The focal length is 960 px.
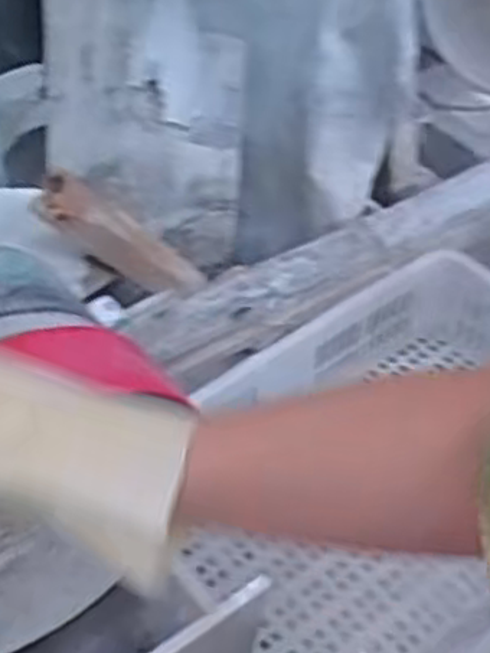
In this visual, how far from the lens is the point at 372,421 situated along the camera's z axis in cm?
38.4

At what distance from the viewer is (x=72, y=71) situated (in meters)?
1.43

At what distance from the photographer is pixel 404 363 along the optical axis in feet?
4.51

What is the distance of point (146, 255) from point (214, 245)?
0.43m

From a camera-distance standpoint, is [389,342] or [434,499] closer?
[434,499]

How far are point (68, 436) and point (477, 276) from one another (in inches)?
37.80

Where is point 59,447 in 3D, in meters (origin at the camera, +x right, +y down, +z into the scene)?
(-0.081, 0.053, 0.413)

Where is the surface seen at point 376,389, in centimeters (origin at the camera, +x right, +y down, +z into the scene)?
(5.3, 2.6, 39.5)

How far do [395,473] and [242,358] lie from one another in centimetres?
89.4

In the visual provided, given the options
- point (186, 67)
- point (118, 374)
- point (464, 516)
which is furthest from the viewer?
point (186, 67)

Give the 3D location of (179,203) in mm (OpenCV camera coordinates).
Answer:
(-104, -192, 1510)

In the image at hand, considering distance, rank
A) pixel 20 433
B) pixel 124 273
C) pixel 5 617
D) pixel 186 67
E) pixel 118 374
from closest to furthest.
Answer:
pixel 20 433 < pixel 118 374 < pixel 5 617 < pixel 124 273 < pixel 186 67

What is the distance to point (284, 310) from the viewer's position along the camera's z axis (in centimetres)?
126.5

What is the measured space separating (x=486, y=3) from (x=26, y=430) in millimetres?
1058

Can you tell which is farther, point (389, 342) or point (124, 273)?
point (389, 342)

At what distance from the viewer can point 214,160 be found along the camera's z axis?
1493 mm

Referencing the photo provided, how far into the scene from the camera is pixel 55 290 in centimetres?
69.9

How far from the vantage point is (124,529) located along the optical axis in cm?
40.0

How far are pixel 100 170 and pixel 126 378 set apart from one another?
90.0cm

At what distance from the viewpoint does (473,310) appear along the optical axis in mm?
1334

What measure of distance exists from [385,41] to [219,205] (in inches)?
14.99

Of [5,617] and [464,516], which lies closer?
[464,516]

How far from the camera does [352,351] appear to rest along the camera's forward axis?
130.0 cm
